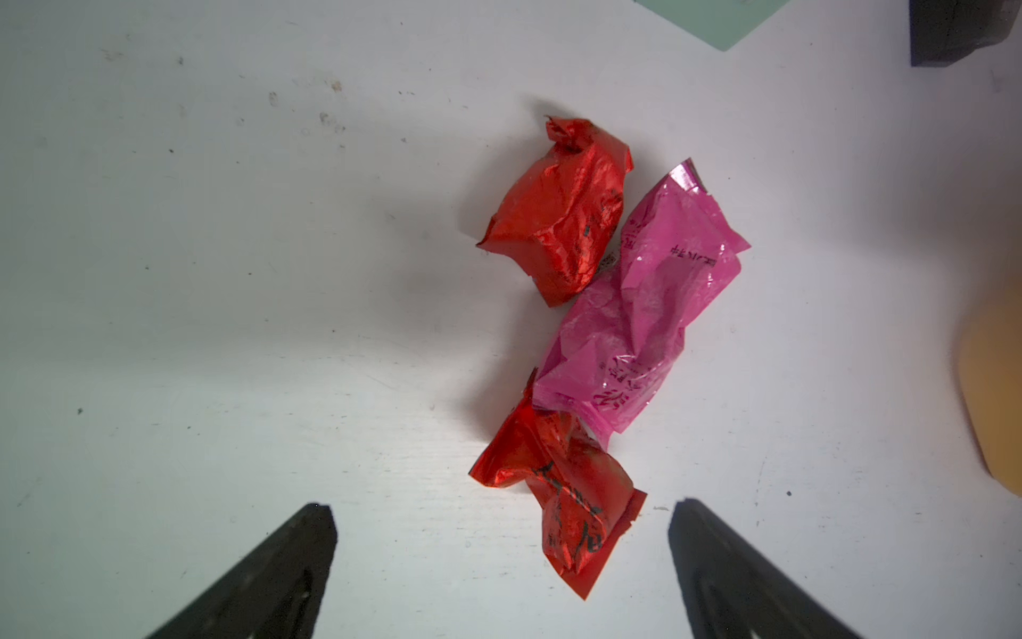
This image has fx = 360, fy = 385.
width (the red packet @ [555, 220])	5.3 cm
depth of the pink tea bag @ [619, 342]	15.6 cm
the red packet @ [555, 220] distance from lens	15.4 cm
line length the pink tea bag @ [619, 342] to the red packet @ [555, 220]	5.7 cm
